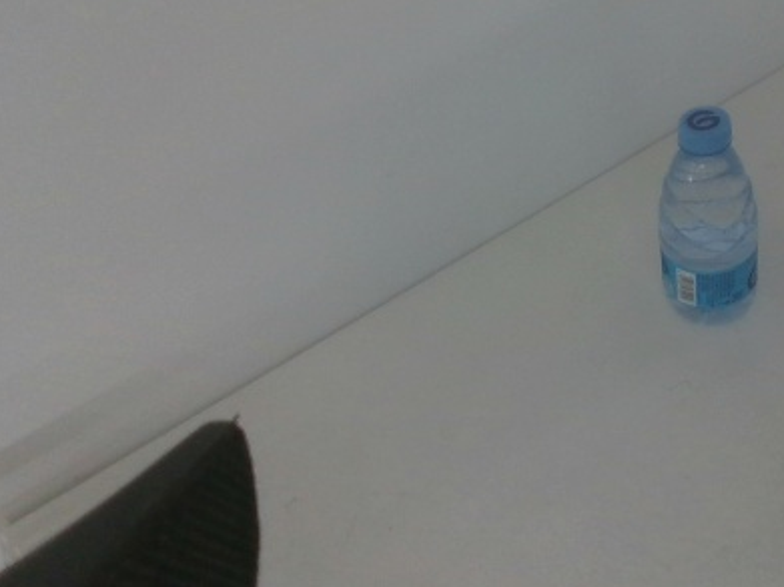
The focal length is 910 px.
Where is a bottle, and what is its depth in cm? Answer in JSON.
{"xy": [708, 217], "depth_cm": 57.2}
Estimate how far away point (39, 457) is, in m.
0.641
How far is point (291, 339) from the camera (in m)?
0.709
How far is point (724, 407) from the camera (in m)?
0.600
